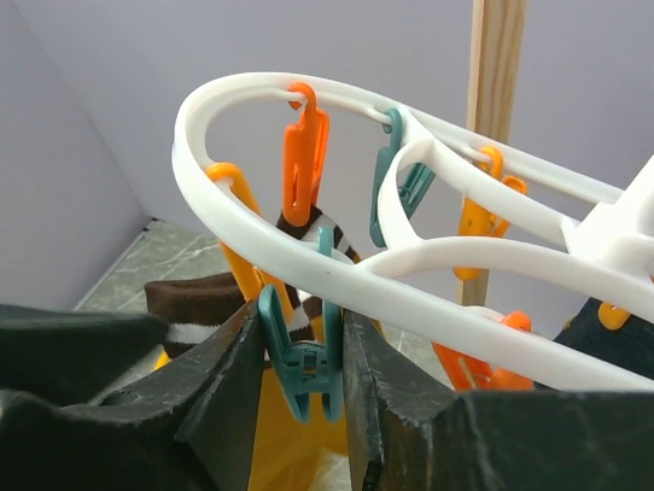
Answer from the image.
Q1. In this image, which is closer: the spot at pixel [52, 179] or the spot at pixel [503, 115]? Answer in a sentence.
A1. It's the spot at pixel [503, 115].

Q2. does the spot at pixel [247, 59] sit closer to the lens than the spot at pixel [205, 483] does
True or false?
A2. false

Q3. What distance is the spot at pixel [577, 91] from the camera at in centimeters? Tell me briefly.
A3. About 41.8 centimeters from the camera.

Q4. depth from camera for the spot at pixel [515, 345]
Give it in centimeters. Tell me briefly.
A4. 13.0 centimeters or so.

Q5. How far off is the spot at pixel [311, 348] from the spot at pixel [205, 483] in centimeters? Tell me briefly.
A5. Around 7.2 centimeters, point to point.

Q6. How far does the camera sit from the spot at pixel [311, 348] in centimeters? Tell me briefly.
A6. Maybe 14.3 centimeters.

